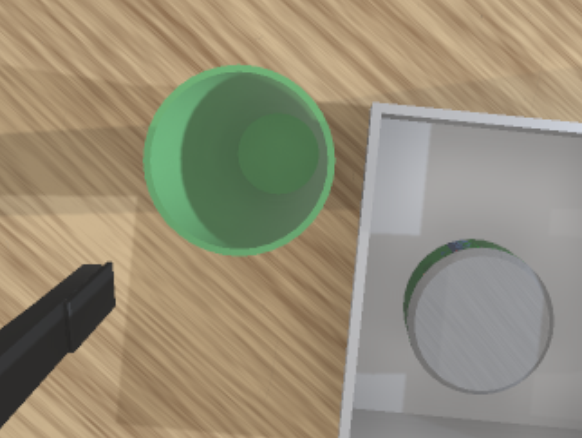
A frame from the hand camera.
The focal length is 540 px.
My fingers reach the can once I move 6.5 centimetres to the right, 11.0 centimetres down and 17.8 centimetres forward.
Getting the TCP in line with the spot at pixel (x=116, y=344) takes 15.8 centimetres to the left and 14.6 centimetres down.
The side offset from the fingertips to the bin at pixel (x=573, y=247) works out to 13.3 centimetres to the right.
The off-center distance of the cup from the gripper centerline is 7.8 centimetres to the left.
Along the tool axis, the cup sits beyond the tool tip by 22.8 centimetres.
